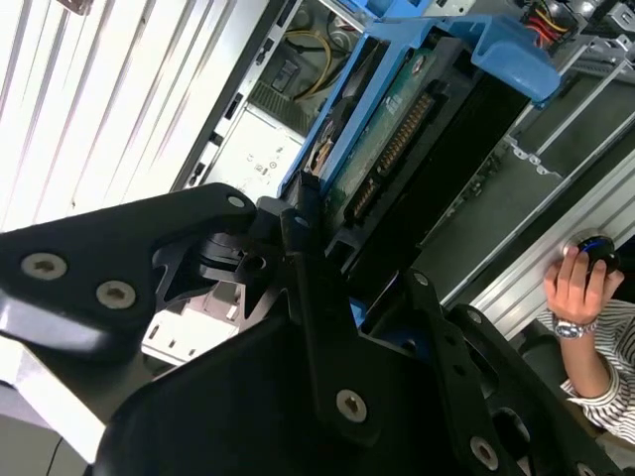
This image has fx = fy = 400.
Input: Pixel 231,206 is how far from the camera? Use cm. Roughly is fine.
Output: approx. 11 centimeters
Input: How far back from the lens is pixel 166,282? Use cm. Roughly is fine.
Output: approx. 10 centimeters
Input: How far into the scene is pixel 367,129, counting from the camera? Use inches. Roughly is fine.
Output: approx. 5 inches
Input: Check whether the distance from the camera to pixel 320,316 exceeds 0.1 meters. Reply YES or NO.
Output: NO
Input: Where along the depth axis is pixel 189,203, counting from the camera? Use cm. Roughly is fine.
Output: approx. 10 centimeters
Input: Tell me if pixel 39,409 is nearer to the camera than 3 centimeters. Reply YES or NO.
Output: NO
